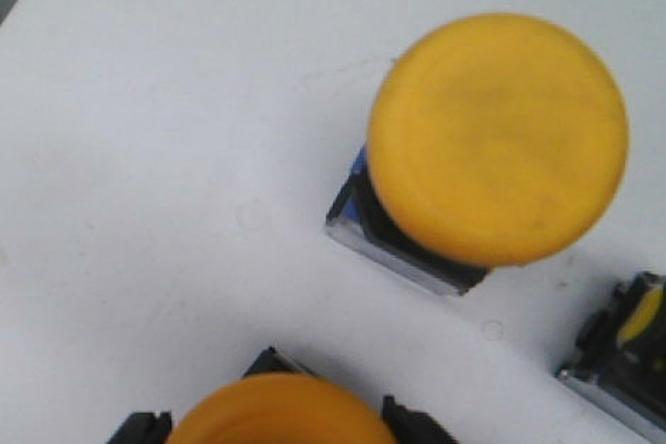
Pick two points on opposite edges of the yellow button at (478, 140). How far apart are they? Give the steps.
Real span ≈ 3.8 cm
Endpoints: (369, 140), (627, 140)
Span in pixels = 627 - 369 = 258 px
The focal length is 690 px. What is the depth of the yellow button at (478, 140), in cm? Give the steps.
Distance from the camera = focal length × real span / span in pixels = 690 × 3.8 / 258 = 10.2 cm
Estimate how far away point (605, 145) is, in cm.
10.2
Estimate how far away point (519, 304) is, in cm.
17.6
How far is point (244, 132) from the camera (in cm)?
18.1
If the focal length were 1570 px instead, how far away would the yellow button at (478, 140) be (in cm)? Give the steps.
Distance from the camera = focal length × real span / span in pixels = 1570 × 3.8 / 258 = 23.1 cm
